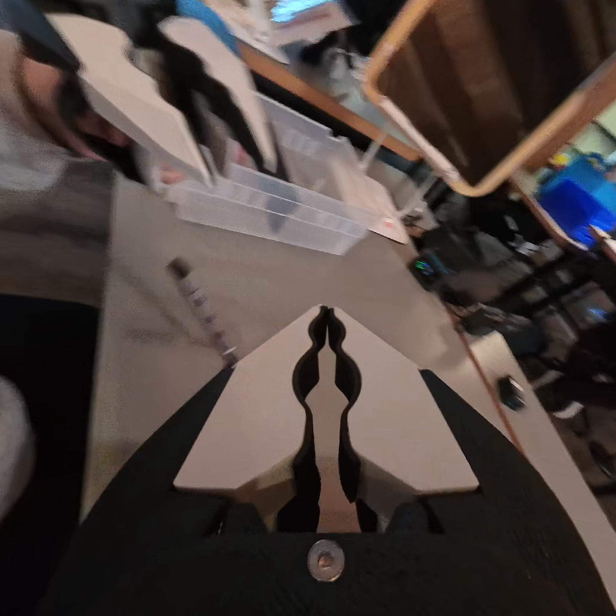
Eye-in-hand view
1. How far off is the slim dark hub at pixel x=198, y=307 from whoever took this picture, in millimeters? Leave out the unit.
363
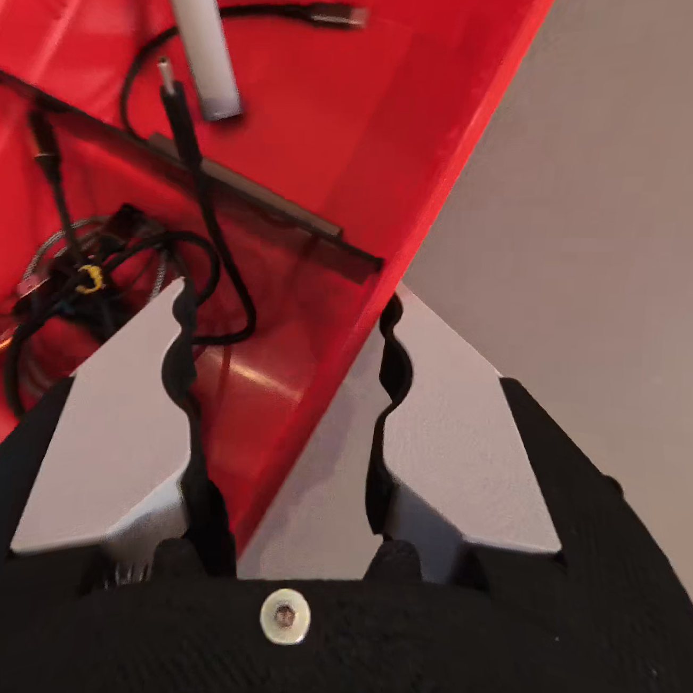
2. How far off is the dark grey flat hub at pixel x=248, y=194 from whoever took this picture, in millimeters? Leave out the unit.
186
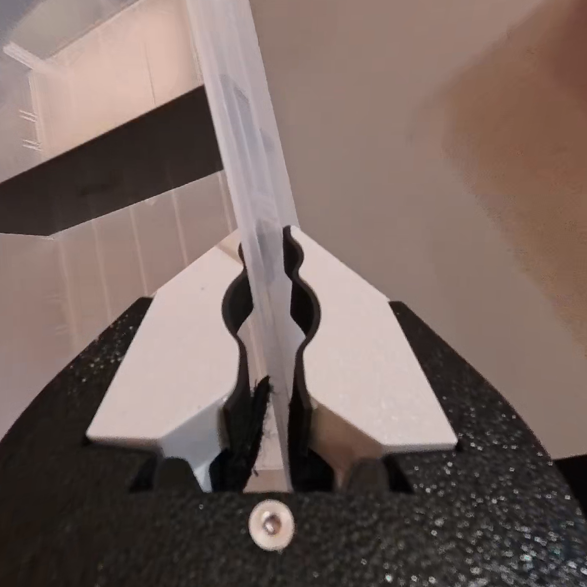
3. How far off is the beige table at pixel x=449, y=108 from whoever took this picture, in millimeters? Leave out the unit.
287
